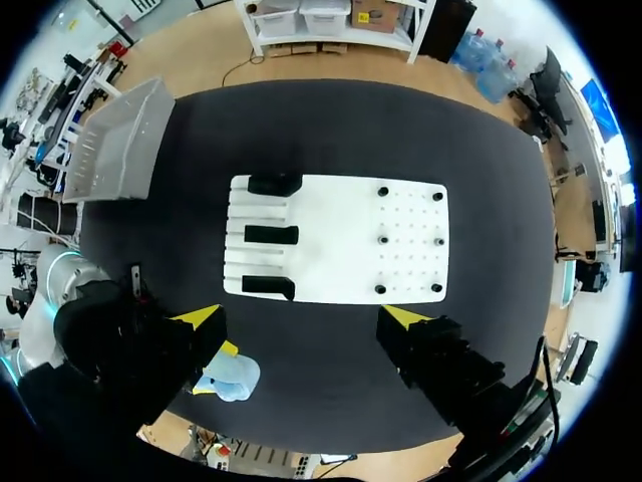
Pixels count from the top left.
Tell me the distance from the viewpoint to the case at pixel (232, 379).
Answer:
Around 96 millimeters
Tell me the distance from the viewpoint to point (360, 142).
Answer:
Around 267 millimeters
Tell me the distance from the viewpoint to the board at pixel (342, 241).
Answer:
Around 252 millimeters
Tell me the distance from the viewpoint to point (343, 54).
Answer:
Around 1107 millimeters
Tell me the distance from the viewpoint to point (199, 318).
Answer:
Around 81 millimeters
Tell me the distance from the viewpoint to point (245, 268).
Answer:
Around 259 millimeters
